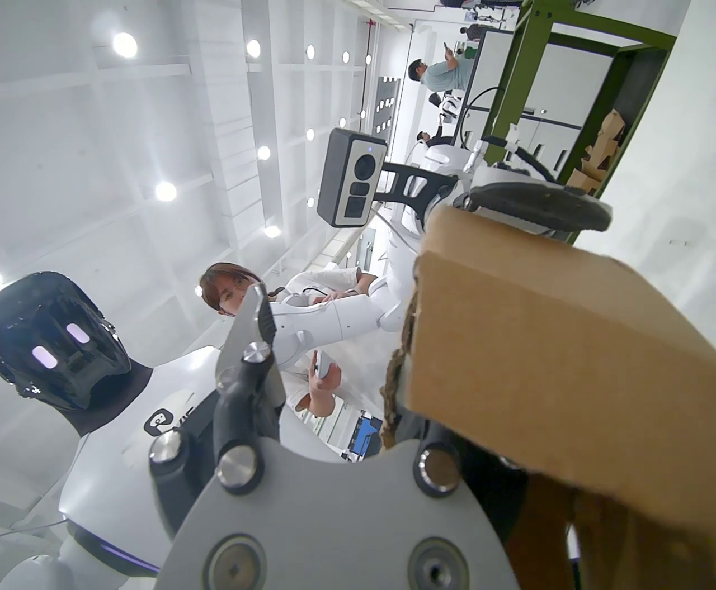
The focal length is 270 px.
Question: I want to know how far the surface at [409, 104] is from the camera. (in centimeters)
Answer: Approx. 569.8 cm

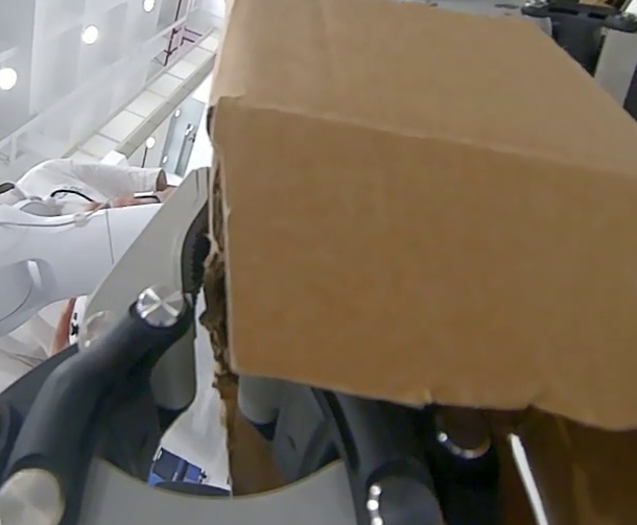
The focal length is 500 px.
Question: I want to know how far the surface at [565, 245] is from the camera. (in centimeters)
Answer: Approx. 7.6 cm

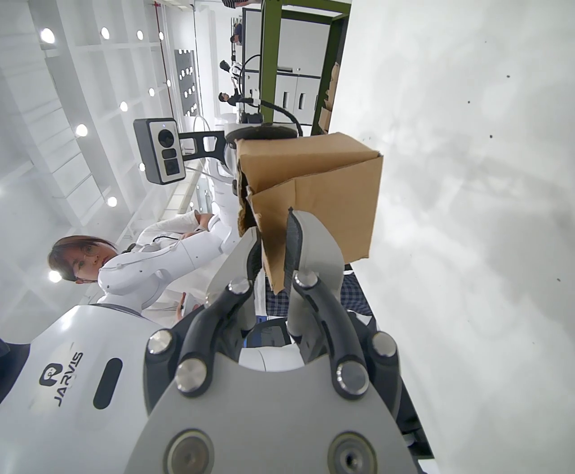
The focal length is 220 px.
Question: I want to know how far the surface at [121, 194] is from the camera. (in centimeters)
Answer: Approx. 435.8 cm

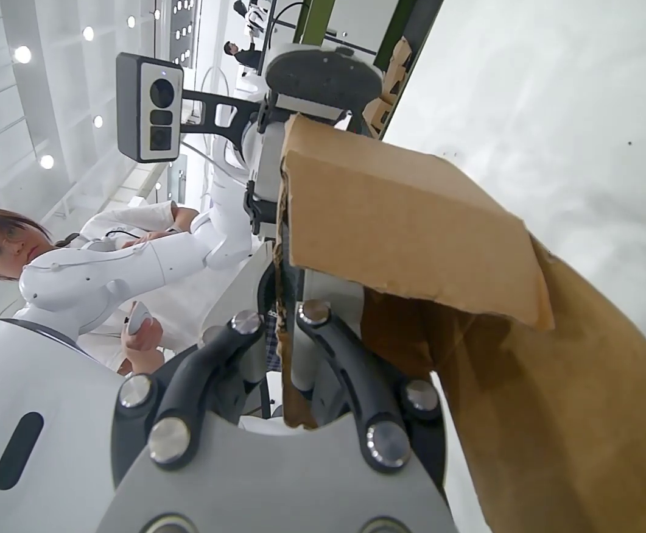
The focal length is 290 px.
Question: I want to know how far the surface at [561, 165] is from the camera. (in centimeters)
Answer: Approx. 25.1 cm

